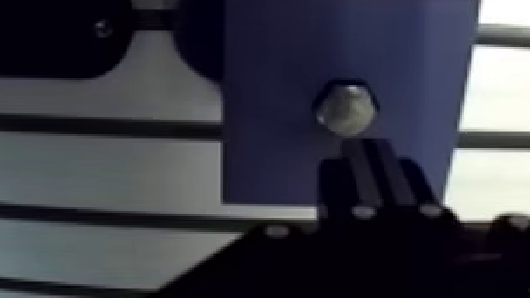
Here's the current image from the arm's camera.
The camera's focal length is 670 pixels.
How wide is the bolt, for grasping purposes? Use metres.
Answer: roughly 0.018 meters
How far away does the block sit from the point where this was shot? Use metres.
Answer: roughly 0.189 meters
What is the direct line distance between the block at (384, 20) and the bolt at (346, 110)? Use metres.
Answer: roughly 0.030 meters
